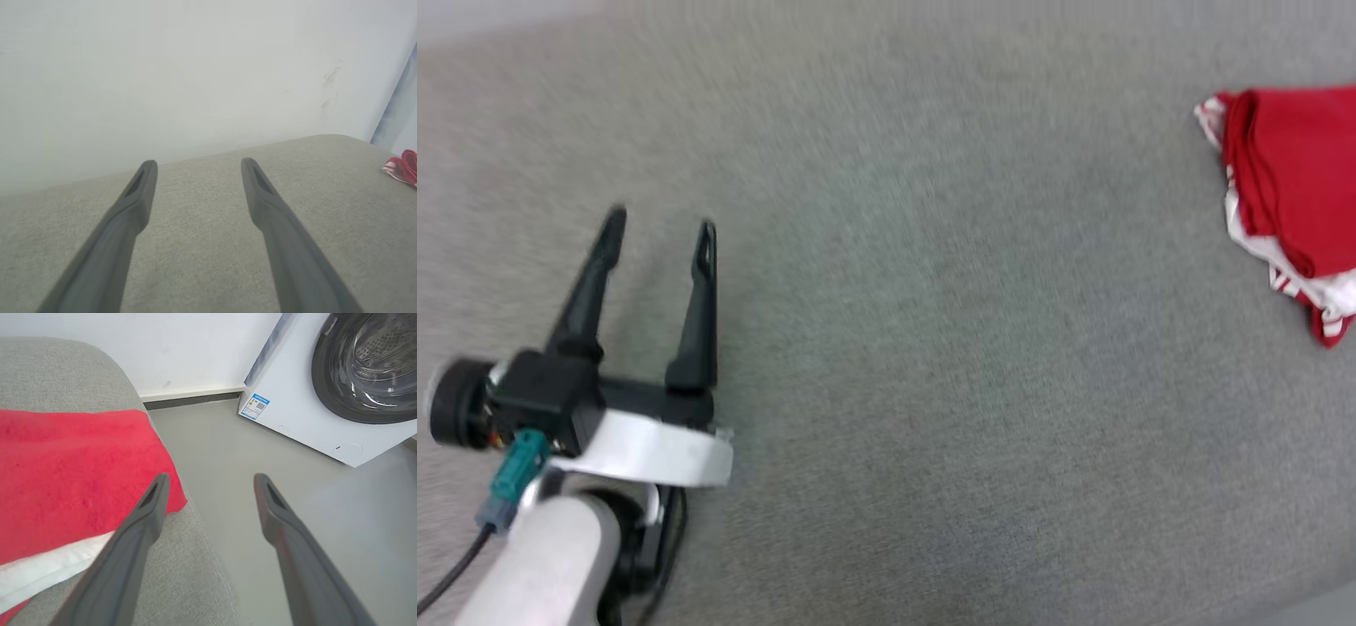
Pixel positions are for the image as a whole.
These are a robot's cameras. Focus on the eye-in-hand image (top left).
Prompt: Depth reading at the white wall located at (149, 65)? No need to be exact.
Response: approx. 411 mm

Prompt: What depth would a depth sensor at the camera report for pixel (46, 285)? No need to be exact.
Response: approx. 169 mm

Prompt: If I drew a straight line from pixel (235, 117) to the white wall located at (149, 65), how long would it be? No need to be exact.
Response: approx. 258 mm

